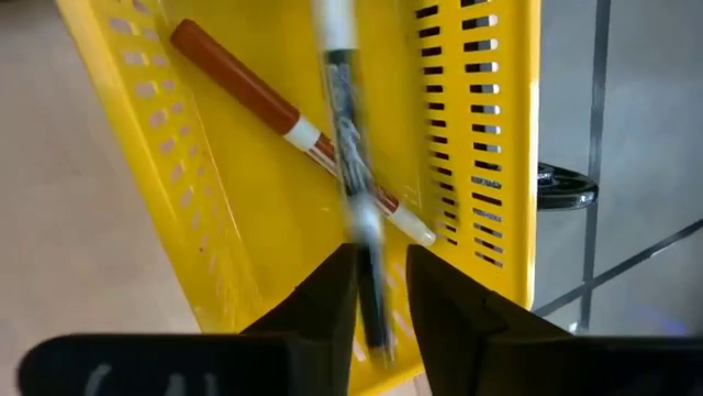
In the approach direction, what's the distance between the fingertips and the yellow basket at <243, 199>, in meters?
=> About 0.035 m
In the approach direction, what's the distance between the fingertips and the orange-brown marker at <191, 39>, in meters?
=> About 0.026 m
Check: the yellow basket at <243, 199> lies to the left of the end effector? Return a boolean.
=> True
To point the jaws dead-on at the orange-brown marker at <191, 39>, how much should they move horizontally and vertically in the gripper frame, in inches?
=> Left: 2.4 in; up: 2.6 in
